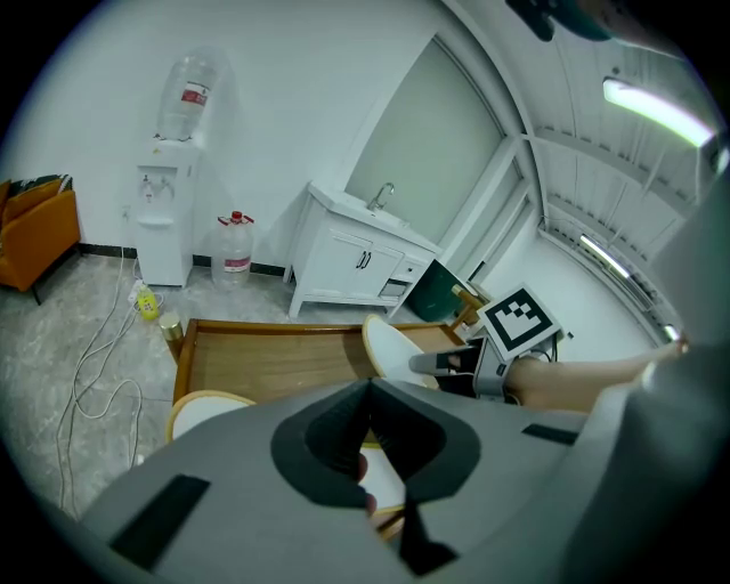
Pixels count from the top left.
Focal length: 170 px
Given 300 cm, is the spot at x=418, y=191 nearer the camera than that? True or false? true
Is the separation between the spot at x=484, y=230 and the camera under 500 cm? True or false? true
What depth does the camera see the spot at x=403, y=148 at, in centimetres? 115.7
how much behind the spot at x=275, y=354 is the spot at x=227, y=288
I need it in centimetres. 78.5
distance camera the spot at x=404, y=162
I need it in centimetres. 124.5
